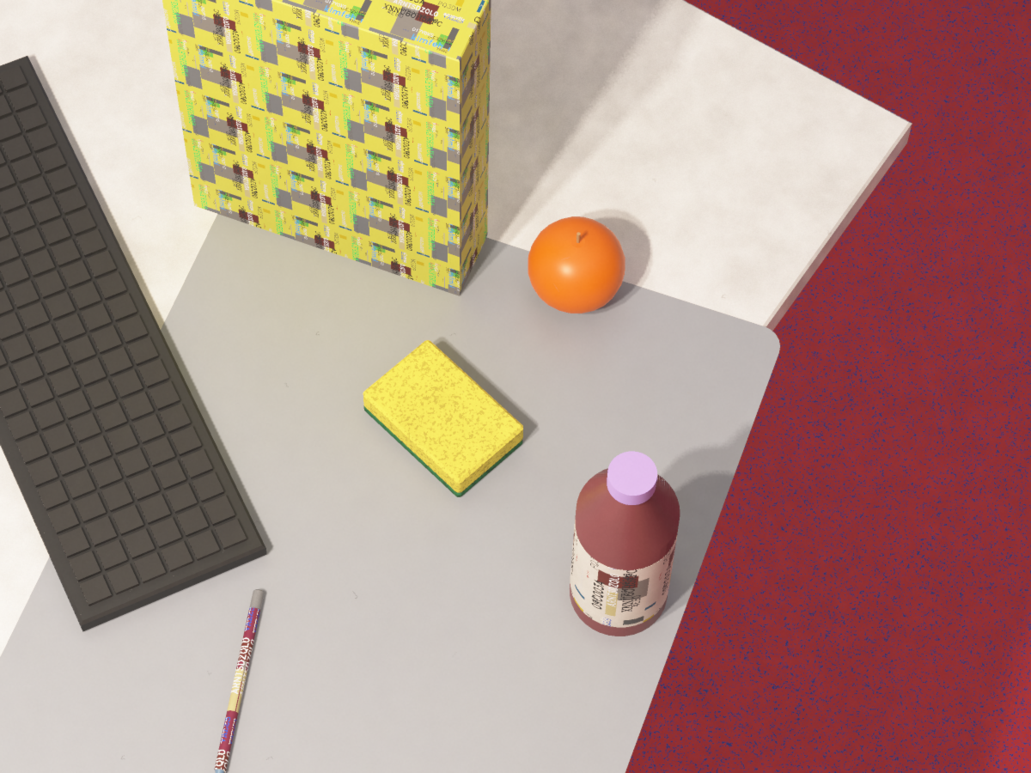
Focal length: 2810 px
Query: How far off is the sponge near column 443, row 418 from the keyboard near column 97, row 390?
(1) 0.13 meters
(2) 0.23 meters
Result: (2) 0.23 meters
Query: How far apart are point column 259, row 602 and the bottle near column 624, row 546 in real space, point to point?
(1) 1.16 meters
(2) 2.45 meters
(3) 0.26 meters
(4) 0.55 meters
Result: (3) 0.26 meters
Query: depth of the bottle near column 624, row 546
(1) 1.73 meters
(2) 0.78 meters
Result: (1) 1.73 meters
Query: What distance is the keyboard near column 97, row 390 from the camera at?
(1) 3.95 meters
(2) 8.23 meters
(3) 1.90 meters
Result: (3) 1.90 meters
